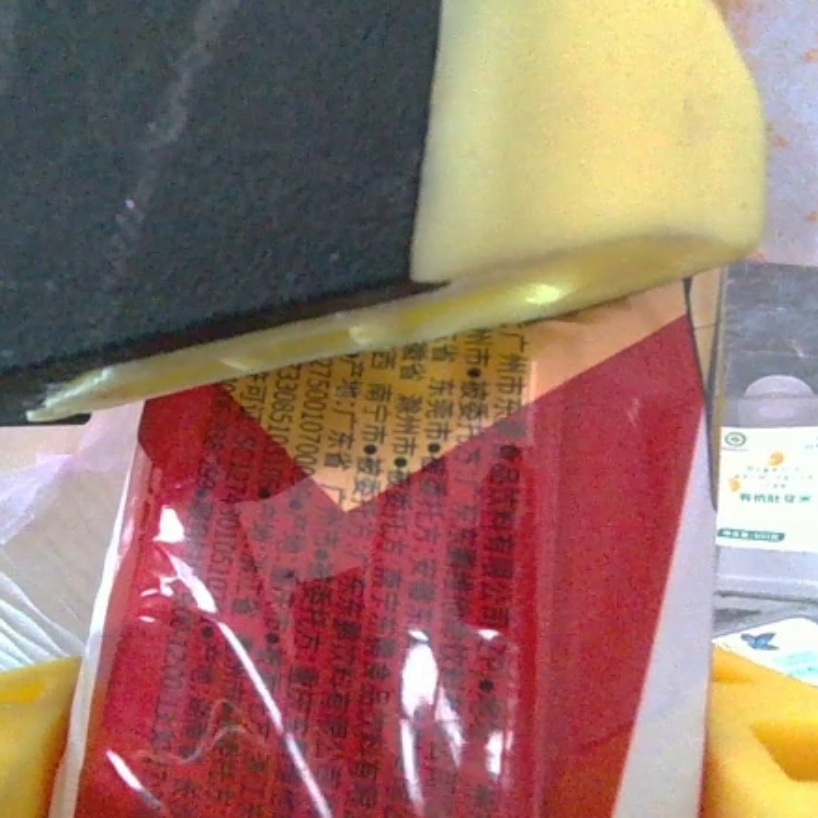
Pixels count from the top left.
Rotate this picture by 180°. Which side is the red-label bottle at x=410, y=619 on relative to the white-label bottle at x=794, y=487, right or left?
right
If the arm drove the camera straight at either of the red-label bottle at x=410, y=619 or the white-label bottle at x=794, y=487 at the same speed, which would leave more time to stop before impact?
the white-label bottle
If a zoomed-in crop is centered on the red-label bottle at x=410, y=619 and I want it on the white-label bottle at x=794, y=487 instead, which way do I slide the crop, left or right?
right
